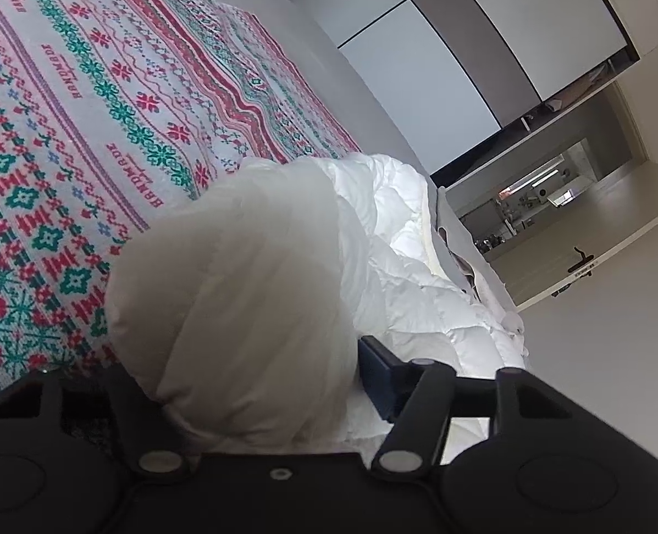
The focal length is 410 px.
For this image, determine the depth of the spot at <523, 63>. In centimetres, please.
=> 182.5 cm
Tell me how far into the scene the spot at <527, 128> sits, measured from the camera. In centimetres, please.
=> 200.8 cm
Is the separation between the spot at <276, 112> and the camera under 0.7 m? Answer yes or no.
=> yes
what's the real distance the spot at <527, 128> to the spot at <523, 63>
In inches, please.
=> 14.4 in
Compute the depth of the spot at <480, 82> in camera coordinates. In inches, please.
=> 75.7 in
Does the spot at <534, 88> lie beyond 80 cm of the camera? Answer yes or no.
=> yes
